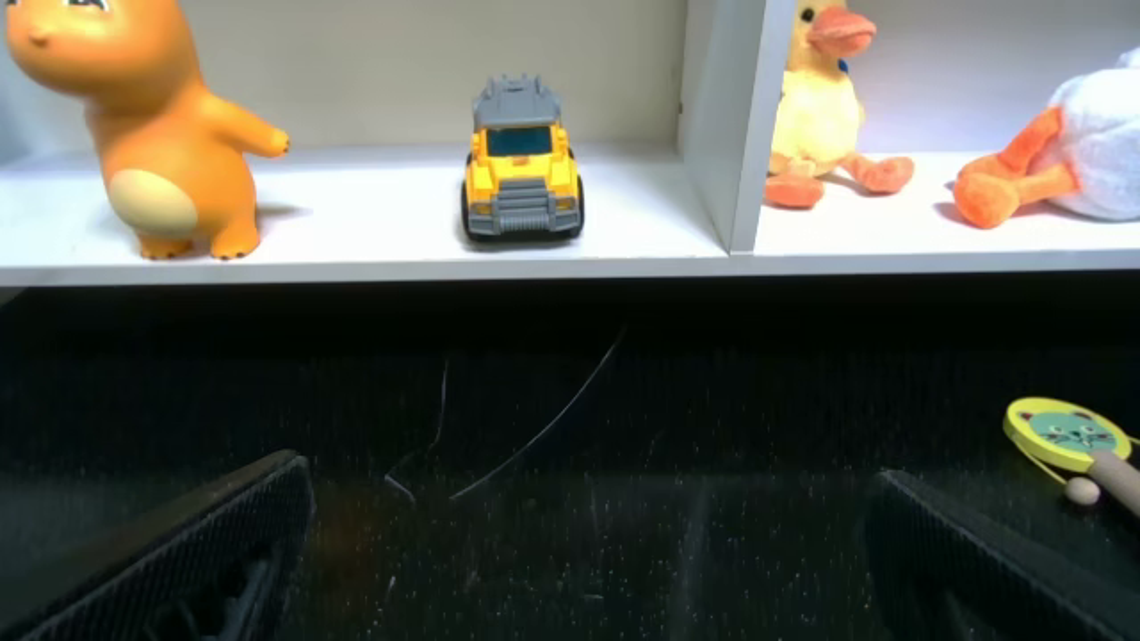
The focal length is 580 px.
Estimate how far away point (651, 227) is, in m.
0.321
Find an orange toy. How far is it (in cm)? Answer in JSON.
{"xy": [104, 50], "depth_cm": 24.6}
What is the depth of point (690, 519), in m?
0.274
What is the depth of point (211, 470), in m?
0.308
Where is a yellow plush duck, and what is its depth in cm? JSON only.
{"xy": [832, 32], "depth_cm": 31.7}
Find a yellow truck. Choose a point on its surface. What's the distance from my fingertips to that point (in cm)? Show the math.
Where the fingertips would meet: pixel (558, 535), depth ≈ 9.6 cm
Yellow truck: pixel (524, 198), depth ≈ 28.2 cm
Forward = object depth − fingertip depth = 28.2 − 9.6 = 18.6 cm
Right of the fingertips ≈ -1.6 cm
Down from the fingertips ≈ -9.6 cm
Straight-line distance = √(forward² + right² + down²) = √(18.6² + (-1.6)² + (-9.6)²) = 21.0 cm
